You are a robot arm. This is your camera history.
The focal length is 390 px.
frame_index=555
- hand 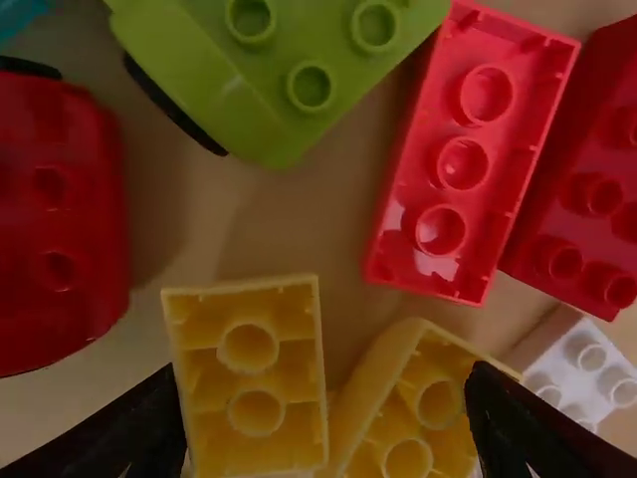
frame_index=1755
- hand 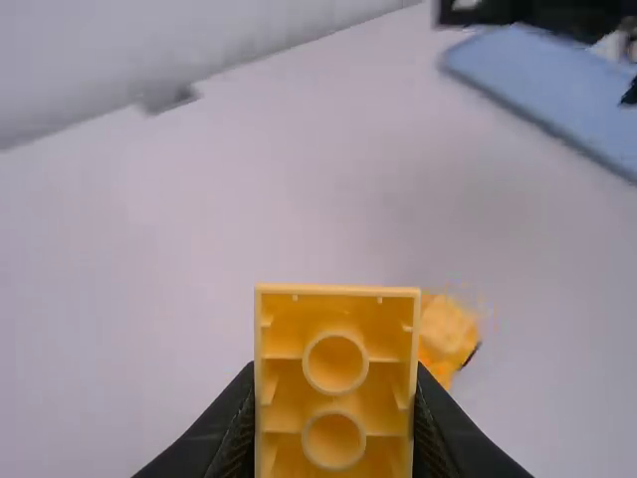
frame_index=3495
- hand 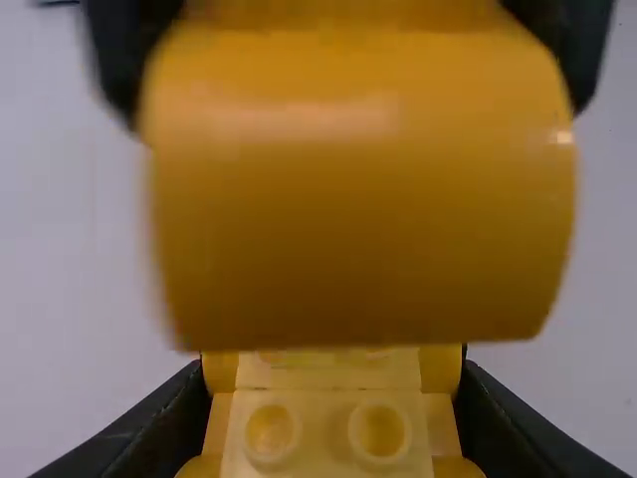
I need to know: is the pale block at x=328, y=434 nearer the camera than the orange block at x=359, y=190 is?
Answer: no
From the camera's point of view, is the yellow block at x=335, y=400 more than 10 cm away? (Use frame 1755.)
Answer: no
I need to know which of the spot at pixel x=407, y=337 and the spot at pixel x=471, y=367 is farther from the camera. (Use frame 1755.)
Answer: the spot at pixel x=471, y=367
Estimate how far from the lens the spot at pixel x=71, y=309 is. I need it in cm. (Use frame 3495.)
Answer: 13.0 cm
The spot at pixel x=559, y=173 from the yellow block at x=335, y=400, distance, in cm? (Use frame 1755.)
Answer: 49.2 cm
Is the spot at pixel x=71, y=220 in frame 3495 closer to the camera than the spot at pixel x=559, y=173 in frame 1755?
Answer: yes
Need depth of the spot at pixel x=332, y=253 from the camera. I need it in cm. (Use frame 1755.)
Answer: 34.6 cm
